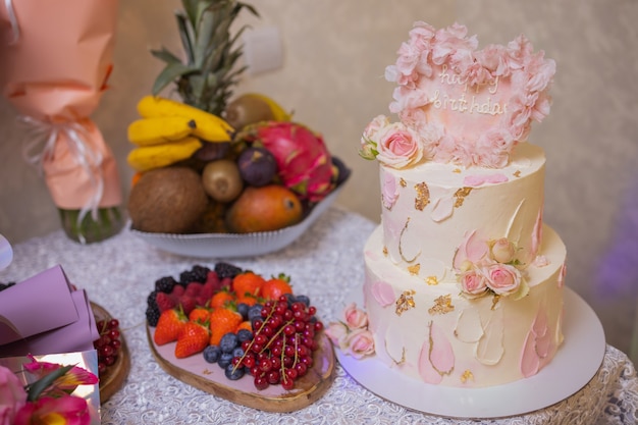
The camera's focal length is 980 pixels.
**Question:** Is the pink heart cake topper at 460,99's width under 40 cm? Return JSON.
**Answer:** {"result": true}

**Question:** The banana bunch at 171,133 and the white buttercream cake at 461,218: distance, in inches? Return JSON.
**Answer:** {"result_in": 17.7}

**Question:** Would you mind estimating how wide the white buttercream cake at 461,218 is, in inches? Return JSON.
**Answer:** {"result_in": 7.7}

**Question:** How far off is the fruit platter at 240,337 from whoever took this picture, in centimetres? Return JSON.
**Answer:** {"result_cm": 112.3}

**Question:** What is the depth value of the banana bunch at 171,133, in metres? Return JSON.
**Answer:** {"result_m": 1.305}

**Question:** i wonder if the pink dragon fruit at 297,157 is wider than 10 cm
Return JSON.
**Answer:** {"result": false}

